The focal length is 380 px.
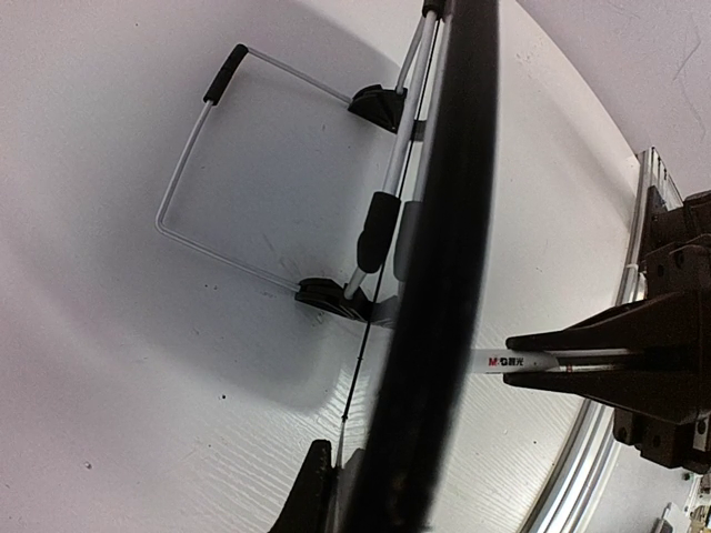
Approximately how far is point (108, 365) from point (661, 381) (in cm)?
27.8

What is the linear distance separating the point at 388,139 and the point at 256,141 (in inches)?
4.33

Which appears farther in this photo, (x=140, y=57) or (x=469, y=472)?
(x=469, y=472)

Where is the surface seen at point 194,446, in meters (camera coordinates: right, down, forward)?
(-0.091, 0.113, 0.197)

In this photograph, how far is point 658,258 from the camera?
0.142m

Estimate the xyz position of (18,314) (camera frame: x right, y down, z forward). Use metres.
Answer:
(-0.201, 0.034, 0.170)

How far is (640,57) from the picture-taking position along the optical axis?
42.6 centimetres

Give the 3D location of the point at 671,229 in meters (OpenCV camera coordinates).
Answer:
(0.491, -0.046, 0.423)

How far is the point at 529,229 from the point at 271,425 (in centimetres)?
29.6

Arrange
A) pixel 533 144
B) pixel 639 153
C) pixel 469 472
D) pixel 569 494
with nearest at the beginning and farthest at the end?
pixel 469 472
pixel 569 494
pixel 533 144
pixel 639 153

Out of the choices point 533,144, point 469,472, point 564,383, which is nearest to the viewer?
point 564,383

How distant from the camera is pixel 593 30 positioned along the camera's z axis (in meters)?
0.450

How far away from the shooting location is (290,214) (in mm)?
254

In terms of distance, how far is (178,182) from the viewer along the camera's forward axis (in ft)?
0.747

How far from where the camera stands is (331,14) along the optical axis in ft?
1.028

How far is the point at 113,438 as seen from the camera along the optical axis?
0.179 metres

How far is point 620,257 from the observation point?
1.385ft

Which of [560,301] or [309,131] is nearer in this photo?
[309,131]

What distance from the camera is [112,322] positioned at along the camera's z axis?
195 millimetres

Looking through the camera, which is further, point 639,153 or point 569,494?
point 639,153

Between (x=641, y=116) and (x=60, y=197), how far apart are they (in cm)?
79.6

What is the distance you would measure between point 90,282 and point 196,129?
0.411ft

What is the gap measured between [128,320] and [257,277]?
0.086m
